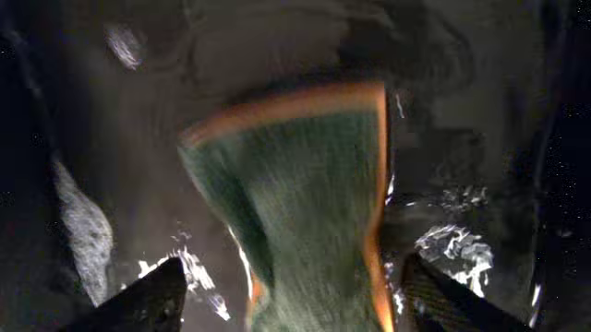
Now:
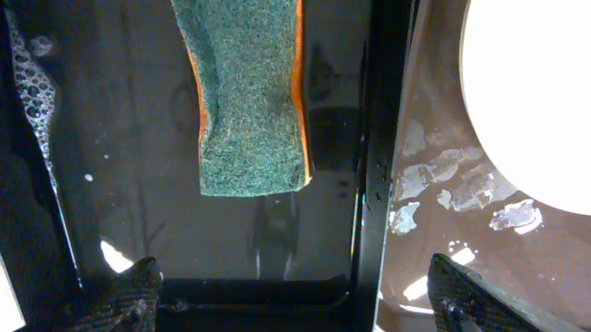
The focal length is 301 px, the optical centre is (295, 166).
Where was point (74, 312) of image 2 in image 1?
on the gripper
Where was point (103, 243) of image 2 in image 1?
out of view
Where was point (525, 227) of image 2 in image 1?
out of view
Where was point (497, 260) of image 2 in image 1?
out of view
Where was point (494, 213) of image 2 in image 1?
out of view
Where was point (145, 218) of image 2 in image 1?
out of view
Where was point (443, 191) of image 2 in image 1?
out of view
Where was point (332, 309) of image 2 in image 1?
out of view
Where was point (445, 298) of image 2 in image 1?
on the gripper
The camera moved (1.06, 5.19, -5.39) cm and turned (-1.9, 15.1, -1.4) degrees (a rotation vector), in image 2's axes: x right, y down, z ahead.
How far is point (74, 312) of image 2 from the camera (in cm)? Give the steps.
In image 1: it moves with the camera, so can't triangulate
Depth ≈ 6.2 cm
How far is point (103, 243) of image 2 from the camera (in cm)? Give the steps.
In image 1: out of view, so can't triangulate
Depth ≈ 18.4 cm
